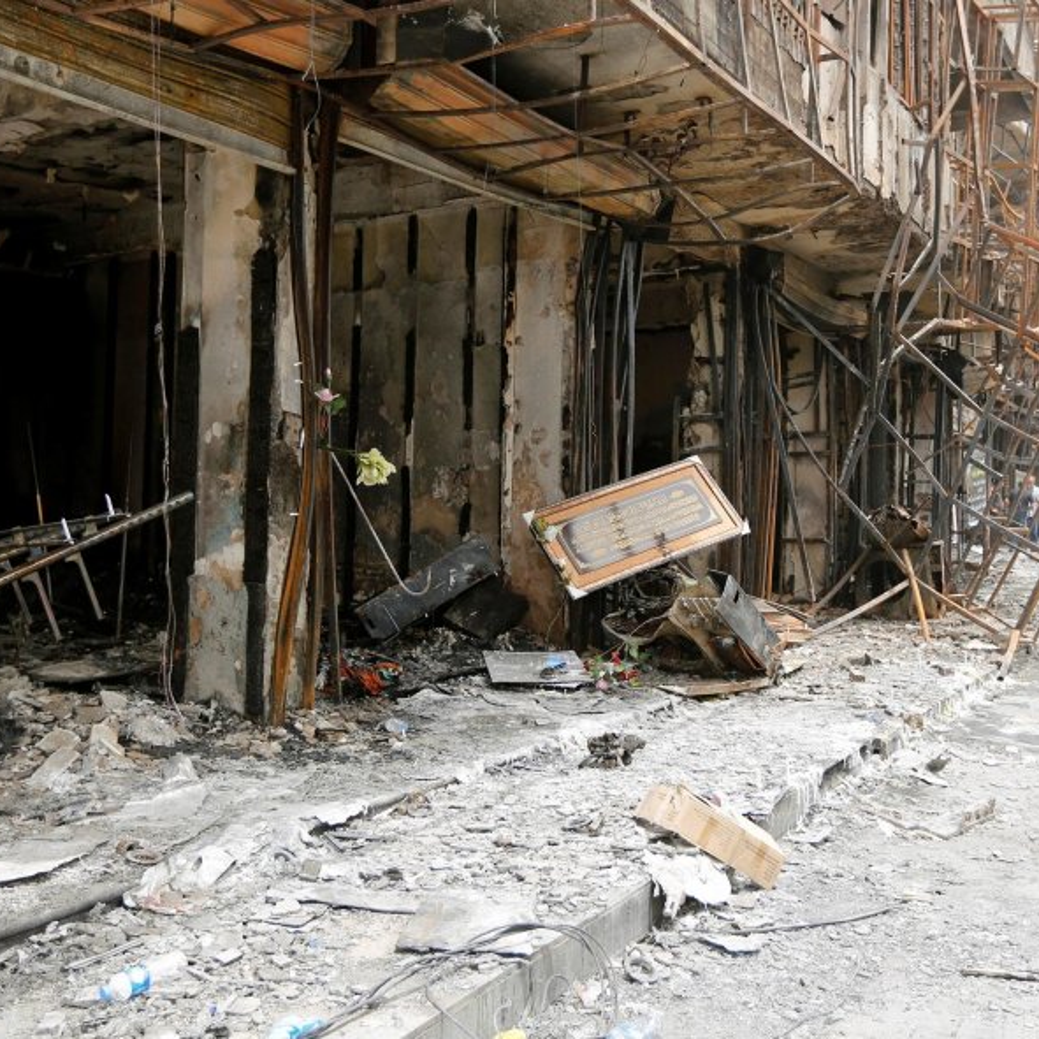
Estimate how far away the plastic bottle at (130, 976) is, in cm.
289.3
